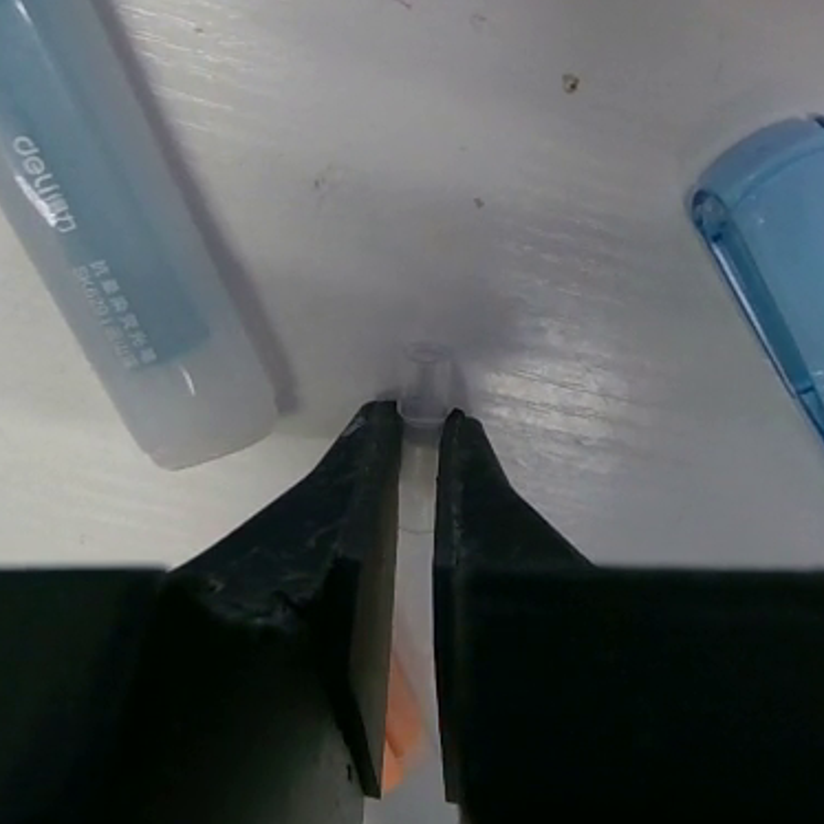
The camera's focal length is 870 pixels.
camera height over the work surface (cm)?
13.2 centimeters
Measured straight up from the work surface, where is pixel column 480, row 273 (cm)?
0.0 centimeters
